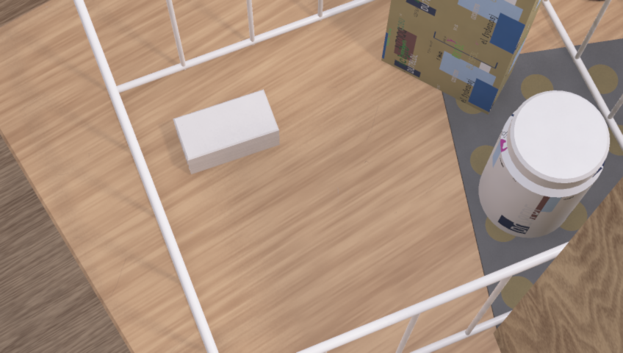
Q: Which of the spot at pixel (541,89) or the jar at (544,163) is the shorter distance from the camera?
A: jar at (544,163)
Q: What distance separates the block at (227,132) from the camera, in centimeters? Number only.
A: 71.8
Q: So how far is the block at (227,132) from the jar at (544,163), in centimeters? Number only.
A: 21.3
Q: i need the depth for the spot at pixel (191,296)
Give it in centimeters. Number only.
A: 54.2
